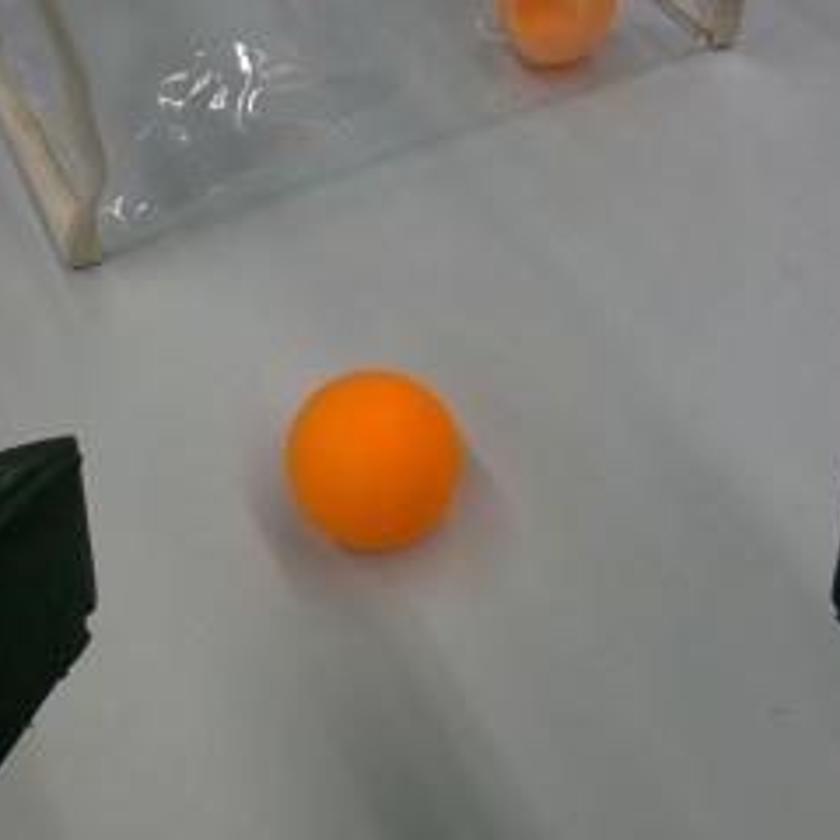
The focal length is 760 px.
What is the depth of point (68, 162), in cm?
24.7
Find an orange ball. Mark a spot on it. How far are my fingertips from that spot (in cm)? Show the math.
Where the fingertips would meet: at (454, 463), depth ≈ 11.2 cm
Orange ball: at (372, 463), depth ≈ 15.6 cm
Ahead = object depth - fingertip depth = 15.6 - 11.2 = 4.4 cm
Right of the fingertips ≈ -1.3 cm
Down from the fingertips ≈ 0.3 cm
Distance = √(ahead² + right² + down²) = √(4.4² + (-1.3)² + 0.3²) = 4.6 cm
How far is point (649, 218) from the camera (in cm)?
23.7
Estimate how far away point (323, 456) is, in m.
0.159
